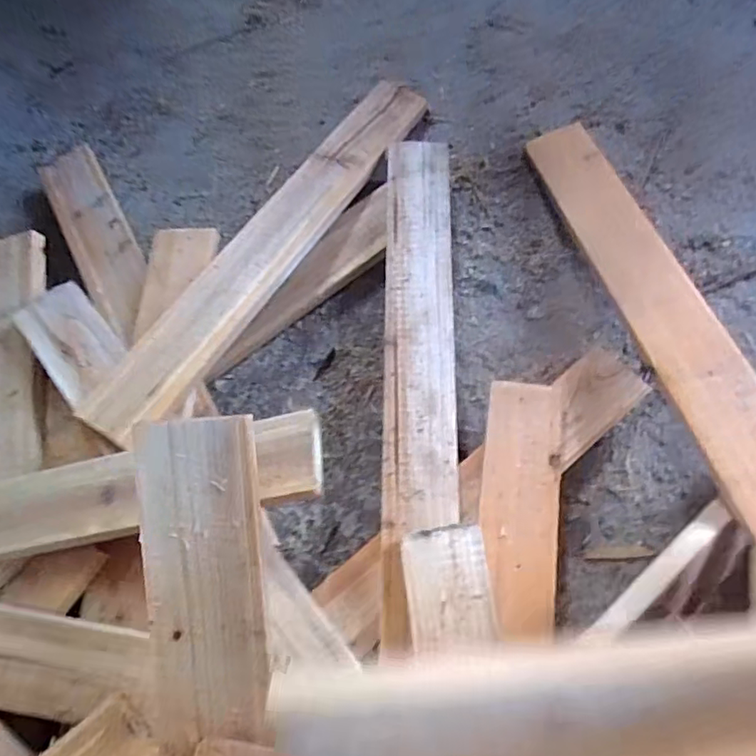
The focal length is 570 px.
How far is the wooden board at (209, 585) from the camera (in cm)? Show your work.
Edges: (194, 418), (215, 737)
Physical size ≈ 17.0 cm
Size in the image = √((215 - 194)² + (737 - 418)²) = 320 px
Depth = focal length × physical size / size in the image = 570 × 17.0 / 320 = 30.3 cm
